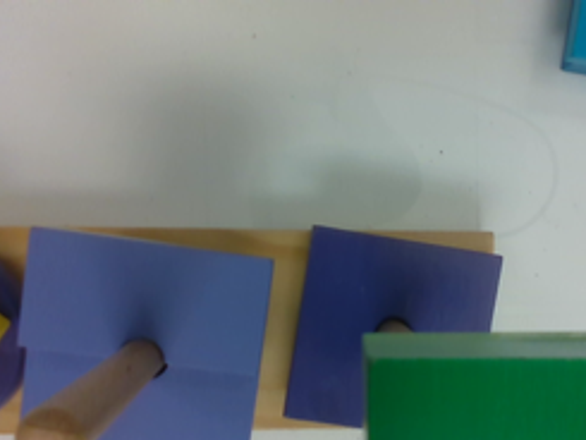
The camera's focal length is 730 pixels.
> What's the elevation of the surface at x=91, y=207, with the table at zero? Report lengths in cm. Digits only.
0.0
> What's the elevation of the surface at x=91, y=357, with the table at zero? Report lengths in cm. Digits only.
8.9
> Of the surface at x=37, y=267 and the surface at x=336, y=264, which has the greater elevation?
surface at x=37, y=267
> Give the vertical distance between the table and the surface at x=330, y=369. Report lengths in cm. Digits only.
3.6
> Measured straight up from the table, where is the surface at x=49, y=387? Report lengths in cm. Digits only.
8.6
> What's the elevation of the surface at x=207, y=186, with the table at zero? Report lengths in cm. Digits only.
0.0
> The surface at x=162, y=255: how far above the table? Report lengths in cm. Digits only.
8.9
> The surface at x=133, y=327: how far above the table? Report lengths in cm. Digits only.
8.9
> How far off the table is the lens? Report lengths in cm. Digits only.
32.7
